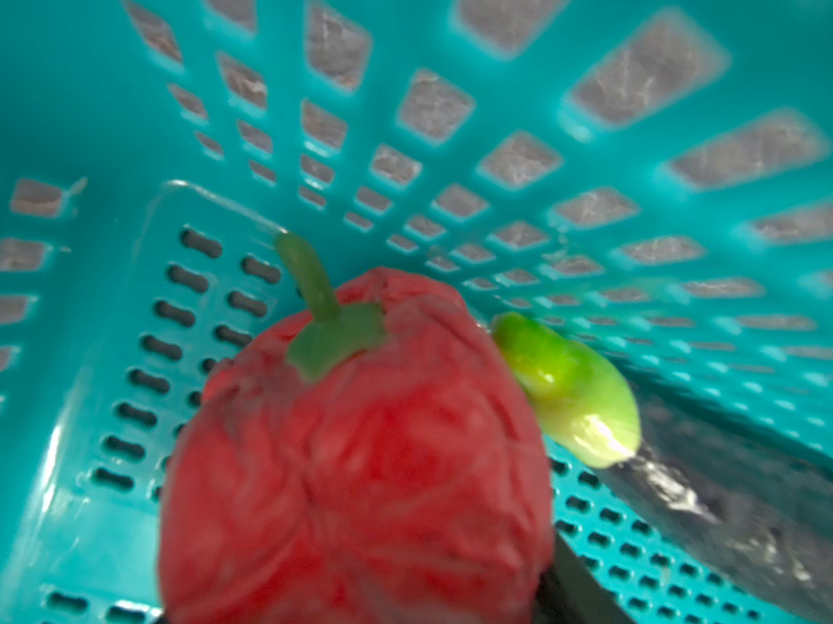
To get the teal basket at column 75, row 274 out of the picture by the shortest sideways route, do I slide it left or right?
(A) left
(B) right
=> (A)
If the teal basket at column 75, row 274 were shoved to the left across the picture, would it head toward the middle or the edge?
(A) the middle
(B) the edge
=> (B)
